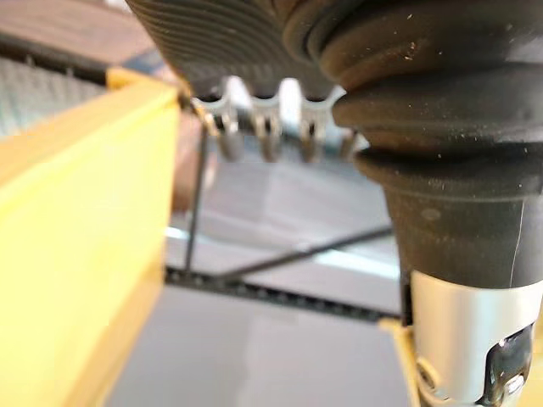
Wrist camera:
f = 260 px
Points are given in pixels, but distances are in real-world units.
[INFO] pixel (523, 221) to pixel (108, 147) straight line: 27.7 centimetres
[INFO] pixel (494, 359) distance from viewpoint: 5.9 centimetres
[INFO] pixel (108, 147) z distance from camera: 23.2 centimetres
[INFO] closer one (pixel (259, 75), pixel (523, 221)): Pixel (523, 221)
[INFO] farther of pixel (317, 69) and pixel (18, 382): Pixel (18, 382)
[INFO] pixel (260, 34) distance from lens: 7.5 centimetres
